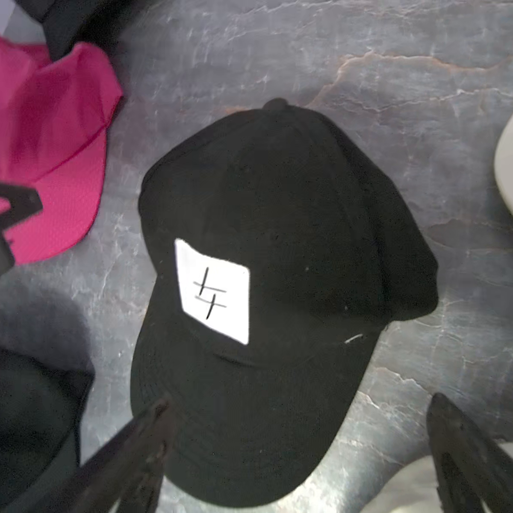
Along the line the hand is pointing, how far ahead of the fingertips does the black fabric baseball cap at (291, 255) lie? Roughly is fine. Along the gripper's pointing direction, the black fabric baseball cap at (291, 255) lies ahead of the fingertips by 5 centimetres.
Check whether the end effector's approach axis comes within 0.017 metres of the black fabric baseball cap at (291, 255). no
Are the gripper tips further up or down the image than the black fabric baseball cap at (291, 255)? In the image, the gripper tips appear further down.
